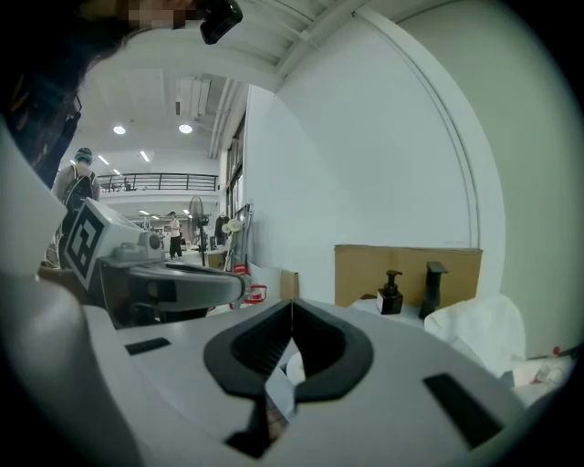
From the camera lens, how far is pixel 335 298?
687mm

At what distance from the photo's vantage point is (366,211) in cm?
56.0

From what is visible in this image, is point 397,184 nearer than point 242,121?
Yes

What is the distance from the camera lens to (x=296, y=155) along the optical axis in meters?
0.953

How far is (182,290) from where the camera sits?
0.289 feet

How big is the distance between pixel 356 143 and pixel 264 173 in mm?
1094

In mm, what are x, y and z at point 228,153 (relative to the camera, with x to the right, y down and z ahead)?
(-2532, -3074, 4746)

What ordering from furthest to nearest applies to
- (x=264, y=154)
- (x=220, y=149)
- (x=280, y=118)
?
(x=220, y=149)
(x=264, y=154)
(x=280, y=118)

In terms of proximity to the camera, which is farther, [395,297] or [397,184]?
[397,184]

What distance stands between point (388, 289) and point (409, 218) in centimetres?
27.0

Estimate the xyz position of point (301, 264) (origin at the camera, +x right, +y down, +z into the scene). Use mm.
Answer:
(64, 241, 957)

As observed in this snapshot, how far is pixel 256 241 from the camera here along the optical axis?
1.687 m

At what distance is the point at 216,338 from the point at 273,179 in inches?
52.70

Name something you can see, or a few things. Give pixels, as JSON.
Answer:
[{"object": "draped towel", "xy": [479, 329]}]

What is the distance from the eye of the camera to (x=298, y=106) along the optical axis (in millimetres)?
888

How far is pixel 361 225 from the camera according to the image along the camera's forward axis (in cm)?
58.1

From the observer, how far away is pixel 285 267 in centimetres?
114.1

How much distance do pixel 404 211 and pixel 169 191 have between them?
21.918 feet
